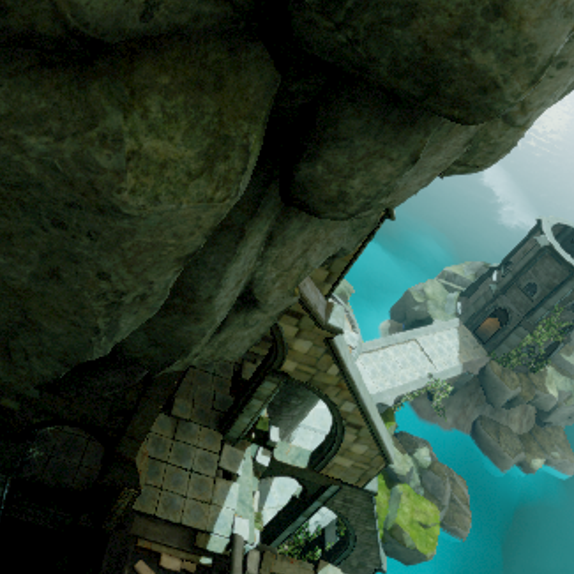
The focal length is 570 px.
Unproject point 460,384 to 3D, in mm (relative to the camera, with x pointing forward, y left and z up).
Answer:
(44984, -12961, -6886)

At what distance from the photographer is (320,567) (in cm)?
2075

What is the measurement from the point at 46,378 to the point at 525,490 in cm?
5084

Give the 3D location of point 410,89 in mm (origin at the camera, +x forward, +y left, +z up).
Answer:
(3949, -893, 1443)

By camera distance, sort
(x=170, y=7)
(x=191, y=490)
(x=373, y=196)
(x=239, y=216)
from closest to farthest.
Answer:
(x=170, y=7) → (x=373, y=196) → (x=239, y=216) → (x=191, y=490)

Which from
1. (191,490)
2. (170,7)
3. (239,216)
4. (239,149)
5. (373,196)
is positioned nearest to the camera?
(170,7)

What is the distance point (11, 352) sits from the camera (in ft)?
21.0

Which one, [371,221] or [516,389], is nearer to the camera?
[371,221]

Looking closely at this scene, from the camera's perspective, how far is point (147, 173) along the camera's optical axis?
403cm

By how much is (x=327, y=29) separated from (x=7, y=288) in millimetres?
3761

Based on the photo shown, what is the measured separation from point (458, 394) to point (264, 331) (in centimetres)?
3911

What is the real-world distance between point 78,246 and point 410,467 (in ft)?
122

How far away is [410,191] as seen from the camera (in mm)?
5770

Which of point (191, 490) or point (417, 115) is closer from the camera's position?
point (417, 115)

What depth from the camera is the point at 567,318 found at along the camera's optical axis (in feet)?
142

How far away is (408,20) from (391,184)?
1.92 metres

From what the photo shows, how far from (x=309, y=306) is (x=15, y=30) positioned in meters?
14.0

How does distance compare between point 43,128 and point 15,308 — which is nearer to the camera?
point 43,128

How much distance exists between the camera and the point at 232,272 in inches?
284

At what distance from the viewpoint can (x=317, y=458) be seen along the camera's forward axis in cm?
2320

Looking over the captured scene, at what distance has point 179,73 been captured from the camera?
12.4 feet

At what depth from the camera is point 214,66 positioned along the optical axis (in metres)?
3.94

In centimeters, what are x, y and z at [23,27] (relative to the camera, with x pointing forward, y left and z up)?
(309, 156, 154)
